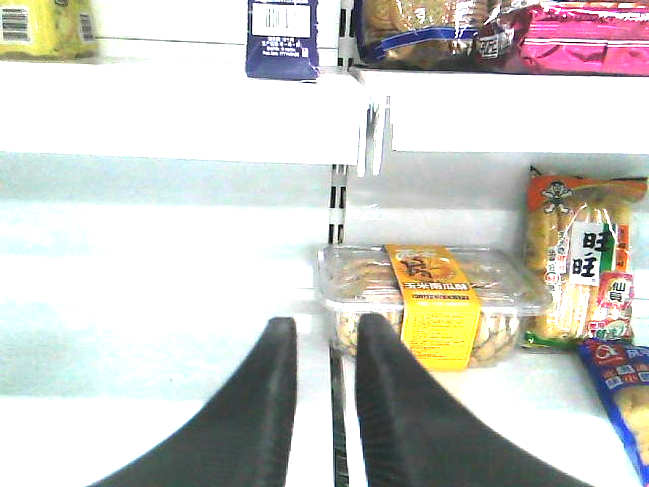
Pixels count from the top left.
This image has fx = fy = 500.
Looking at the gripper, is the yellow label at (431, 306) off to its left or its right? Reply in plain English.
To grasp the yellow label at (431, 306), the jaws have to slide right.
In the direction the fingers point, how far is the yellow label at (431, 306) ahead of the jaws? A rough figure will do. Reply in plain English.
For the fingertips to be even with the yellow label at (431, 306), the arm must advance 32 centimeters.
